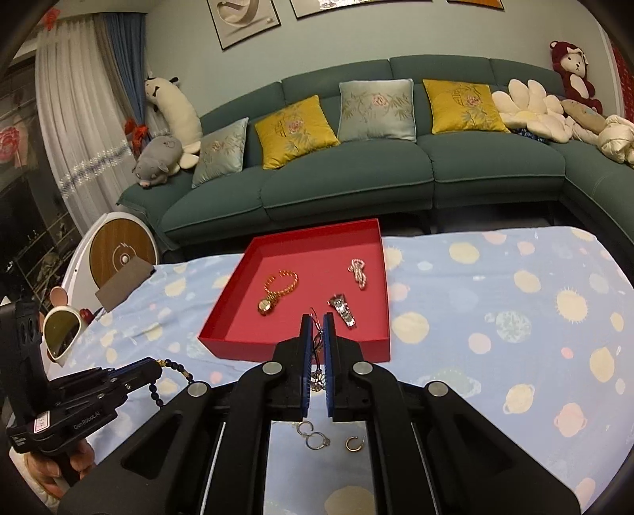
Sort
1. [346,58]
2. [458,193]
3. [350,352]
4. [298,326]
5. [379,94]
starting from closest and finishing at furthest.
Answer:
[350,352] → [298,326] → [458,193] → [379,94] → [346,58]

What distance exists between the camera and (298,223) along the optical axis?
3.455ft

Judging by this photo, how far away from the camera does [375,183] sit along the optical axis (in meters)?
0.849

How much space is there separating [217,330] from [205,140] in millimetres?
1543

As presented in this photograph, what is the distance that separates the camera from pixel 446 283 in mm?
309

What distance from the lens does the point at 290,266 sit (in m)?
0.439

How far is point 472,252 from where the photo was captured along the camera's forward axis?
33.7cm

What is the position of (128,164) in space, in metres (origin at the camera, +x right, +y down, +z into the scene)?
(-1.333, -0.655, 1.241)

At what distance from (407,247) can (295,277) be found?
19.5cm

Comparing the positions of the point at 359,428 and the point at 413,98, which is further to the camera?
the point at 413,98

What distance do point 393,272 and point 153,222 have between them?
4.591 ft

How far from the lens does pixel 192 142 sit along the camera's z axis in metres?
1.533

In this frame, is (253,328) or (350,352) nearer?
(350,352)

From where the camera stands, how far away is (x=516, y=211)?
3.128 ft

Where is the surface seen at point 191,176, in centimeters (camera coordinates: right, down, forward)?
(-85.3, -55.0, 143.5)

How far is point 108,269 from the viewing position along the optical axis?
0.900 metres

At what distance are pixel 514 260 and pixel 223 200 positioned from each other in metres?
1.109

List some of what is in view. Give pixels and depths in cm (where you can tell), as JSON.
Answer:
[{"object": "brown card", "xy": [123, 281], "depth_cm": 55.6}, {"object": "white mirror", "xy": [62, 331]}, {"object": "flower pendant", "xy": [317, 380]}]
